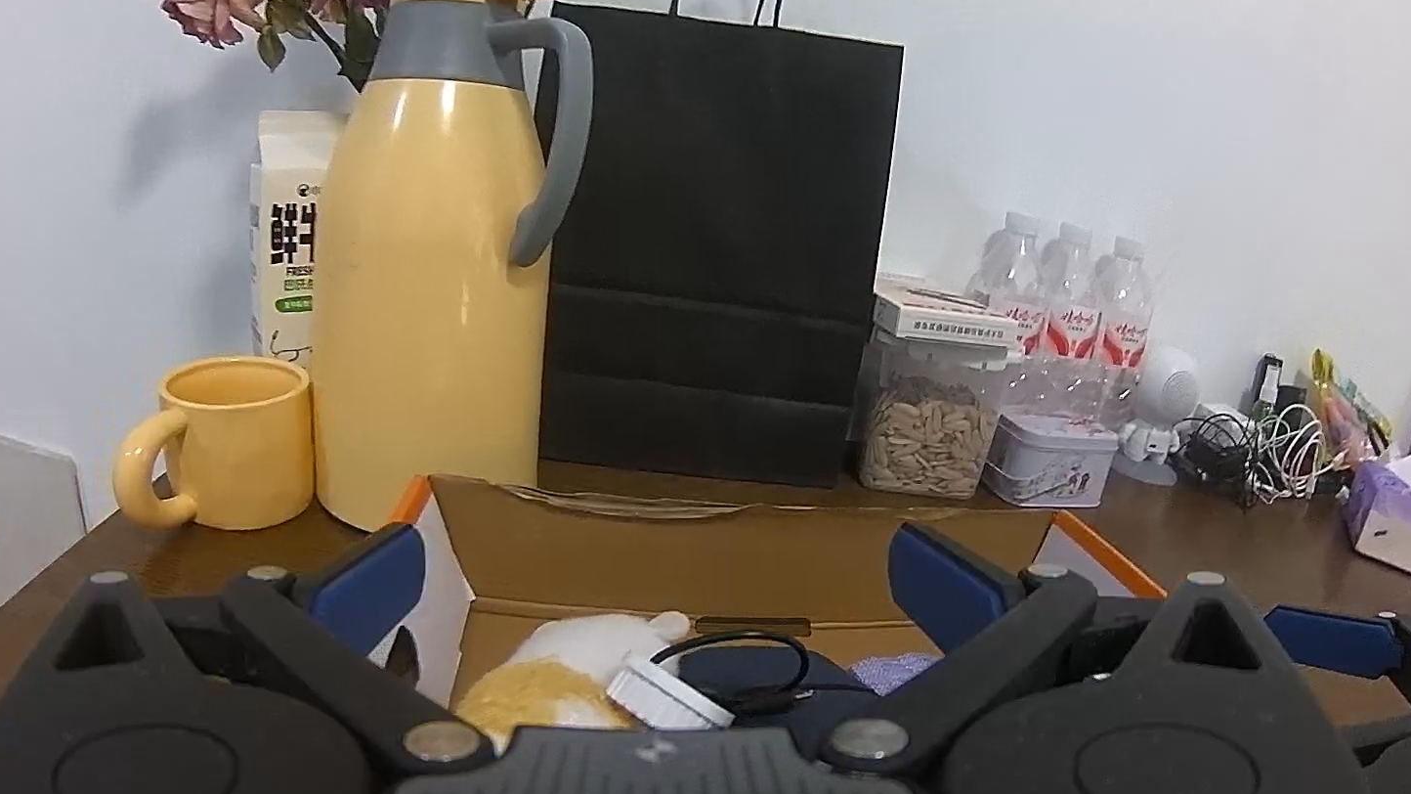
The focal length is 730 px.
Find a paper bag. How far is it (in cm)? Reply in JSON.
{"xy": [722, 242], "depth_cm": 50.3}
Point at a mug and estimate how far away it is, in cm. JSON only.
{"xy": [232, 444], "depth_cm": 34.5}
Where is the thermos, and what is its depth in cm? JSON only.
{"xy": [429, 282], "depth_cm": 35.7}
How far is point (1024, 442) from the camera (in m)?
0.518
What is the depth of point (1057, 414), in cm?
57.3
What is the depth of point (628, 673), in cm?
20.8
